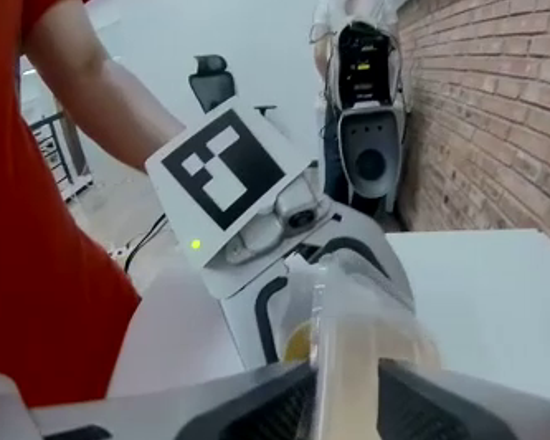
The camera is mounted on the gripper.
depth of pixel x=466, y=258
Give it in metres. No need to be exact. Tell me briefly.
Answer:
The camera sees pixel x=466, y=258 at a depth of 0.26 meters.
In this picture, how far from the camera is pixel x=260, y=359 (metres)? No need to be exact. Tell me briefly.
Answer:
Seen from the camera, pixel x=260, y=359 lies at a depth of 0.16 meters.
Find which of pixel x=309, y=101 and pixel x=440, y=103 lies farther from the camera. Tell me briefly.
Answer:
Out of pixel x=309, y=101 and pixel x=440, y=103, the one further from the camera is pixel x=309, y=101.
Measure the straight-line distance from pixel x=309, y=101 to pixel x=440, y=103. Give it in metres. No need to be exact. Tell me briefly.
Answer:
Taking depth into account, pixel x=309, y=101 and pixel x=440, y=103 are 1.50 meters apart.
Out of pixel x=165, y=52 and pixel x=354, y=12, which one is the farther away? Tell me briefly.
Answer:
Between pixel x=354, y=12 and pixel x=165, y=52, the one that lies farther from the camera is pixel x=165, y=52.
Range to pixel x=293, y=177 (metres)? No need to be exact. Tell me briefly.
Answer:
The z-distance from the camera to pixel x=293, y=177 is 0.16 meters.
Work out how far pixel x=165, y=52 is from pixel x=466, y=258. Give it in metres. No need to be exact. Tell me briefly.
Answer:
The segment joining pixel x=165, y=52 and pixel x=466, y=258 has a length of 2.95 meters.
